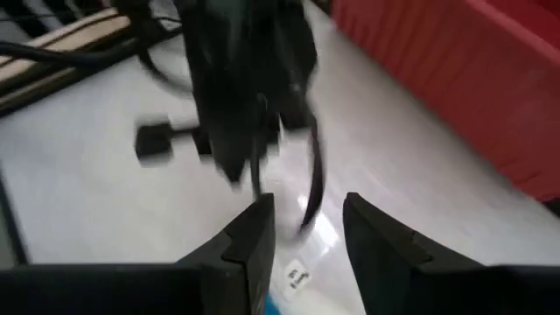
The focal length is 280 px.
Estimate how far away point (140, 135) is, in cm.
26.4
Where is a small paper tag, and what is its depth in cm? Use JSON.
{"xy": [296, 274], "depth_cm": 42.8}
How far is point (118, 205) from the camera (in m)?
0.471
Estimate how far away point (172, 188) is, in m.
0.484
